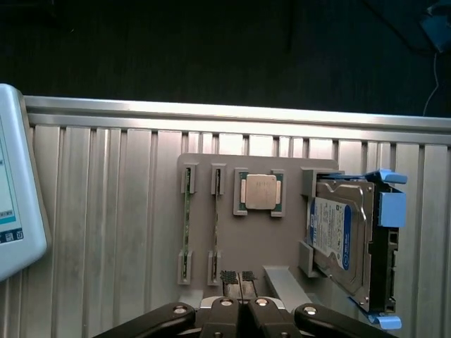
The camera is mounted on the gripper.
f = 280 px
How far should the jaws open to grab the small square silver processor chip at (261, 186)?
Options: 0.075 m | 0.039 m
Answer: 0.039 m
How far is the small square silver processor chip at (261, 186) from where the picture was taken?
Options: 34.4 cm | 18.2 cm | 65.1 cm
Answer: 34.4 cm
